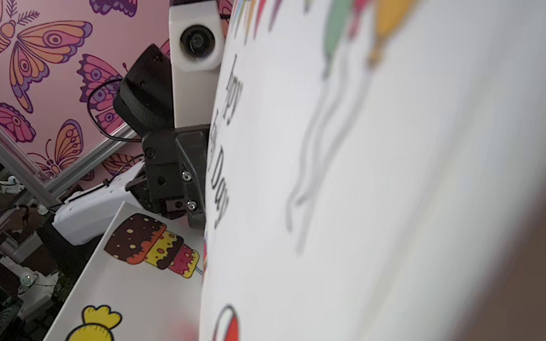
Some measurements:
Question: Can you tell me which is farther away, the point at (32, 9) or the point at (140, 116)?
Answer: the point at (32, 9)

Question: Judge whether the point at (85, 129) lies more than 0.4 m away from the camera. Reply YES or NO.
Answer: YES

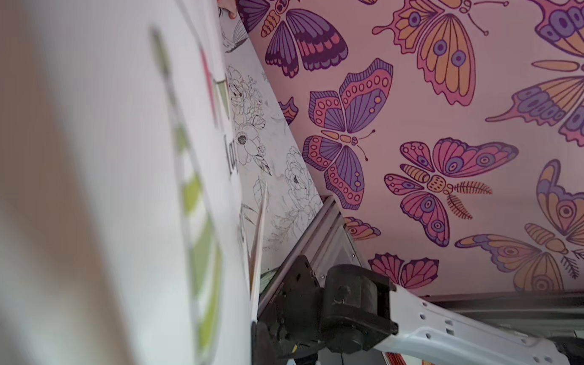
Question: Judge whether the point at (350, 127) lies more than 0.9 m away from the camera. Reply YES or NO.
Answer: NO

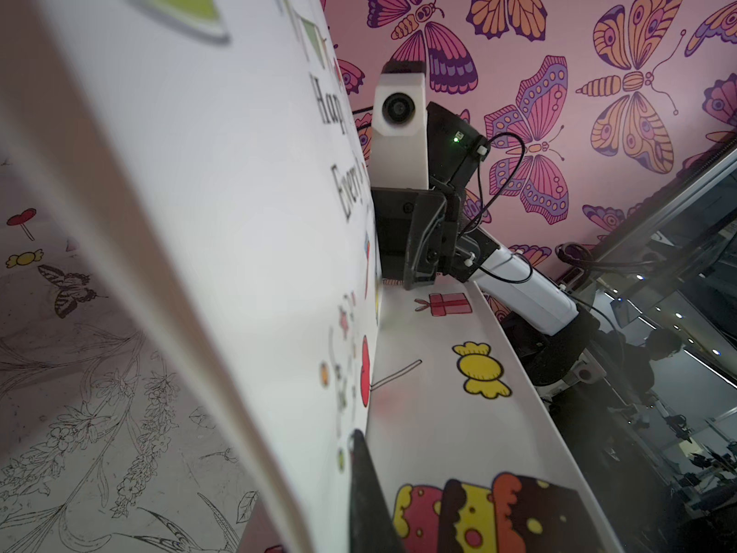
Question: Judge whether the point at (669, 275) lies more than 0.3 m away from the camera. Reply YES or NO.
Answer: YES

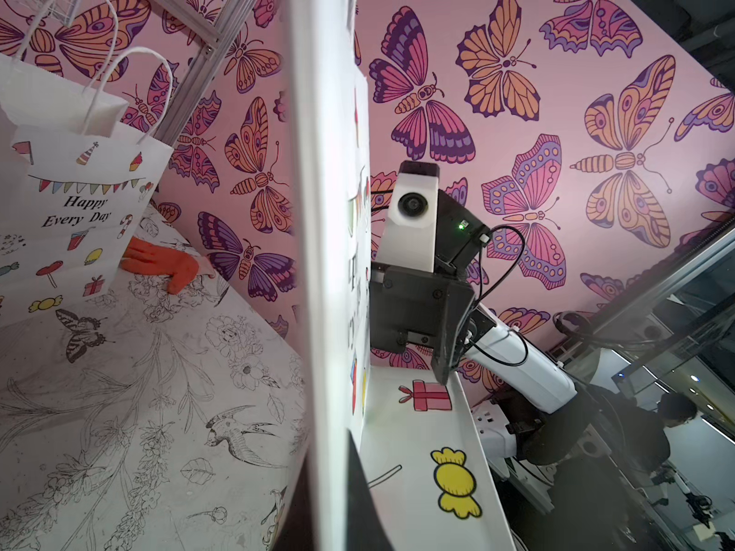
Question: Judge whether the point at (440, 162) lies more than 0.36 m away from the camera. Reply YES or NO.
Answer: YES

